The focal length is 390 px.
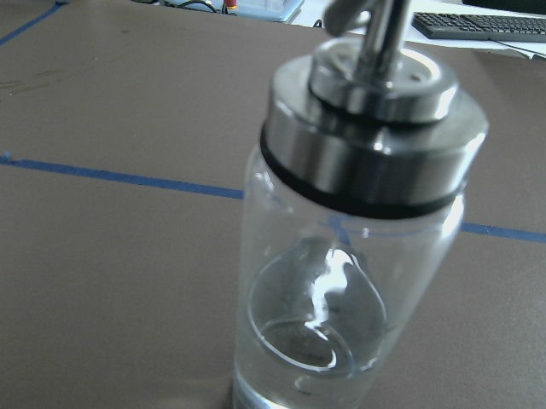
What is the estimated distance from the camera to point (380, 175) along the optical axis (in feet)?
0.266

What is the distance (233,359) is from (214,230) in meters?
0.095

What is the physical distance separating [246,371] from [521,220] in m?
0.277

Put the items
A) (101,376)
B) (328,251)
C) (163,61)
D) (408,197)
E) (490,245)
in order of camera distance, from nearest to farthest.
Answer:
(408,197), (328,251), (101,376), (490,245), (163,61)

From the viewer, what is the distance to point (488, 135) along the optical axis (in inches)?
16.53

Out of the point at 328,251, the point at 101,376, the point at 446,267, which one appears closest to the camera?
the point at 328,251

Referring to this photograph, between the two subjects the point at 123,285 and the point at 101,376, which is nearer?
the point at 101,376

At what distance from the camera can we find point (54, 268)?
240 mm

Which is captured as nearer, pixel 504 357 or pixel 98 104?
pixel 504 357

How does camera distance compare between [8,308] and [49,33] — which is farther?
[49,33]

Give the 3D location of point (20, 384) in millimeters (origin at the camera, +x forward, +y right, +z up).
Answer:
(190, -123, -88)

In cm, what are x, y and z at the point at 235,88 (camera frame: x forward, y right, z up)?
(43.7, -4.3, 12.8)

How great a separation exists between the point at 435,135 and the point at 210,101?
35.3 cm

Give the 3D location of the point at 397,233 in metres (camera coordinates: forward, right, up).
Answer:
(0.130, 0.041, -0.010)

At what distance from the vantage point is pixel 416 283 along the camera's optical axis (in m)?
0.147

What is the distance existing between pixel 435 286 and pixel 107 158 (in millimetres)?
268

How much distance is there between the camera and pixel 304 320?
13.0 centimetres

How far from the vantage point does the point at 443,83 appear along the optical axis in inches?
3.29

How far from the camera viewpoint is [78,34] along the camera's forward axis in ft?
1.631

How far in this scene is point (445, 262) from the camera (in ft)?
0.917

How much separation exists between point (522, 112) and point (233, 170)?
37.0 cm

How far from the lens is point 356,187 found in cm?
8.3

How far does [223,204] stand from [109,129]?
0.140 meters
